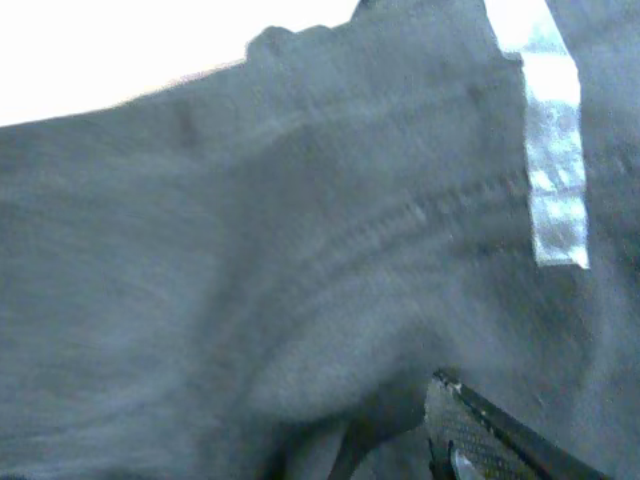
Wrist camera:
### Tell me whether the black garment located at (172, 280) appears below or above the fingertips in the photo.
Above

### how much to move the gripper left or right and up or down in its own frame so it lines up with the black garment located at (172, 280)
0.049 metres left / 0.039 metres down

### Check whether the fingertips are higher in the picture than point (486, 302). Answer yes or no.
No

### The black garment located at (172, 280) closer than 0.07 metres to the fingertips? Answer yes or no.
No

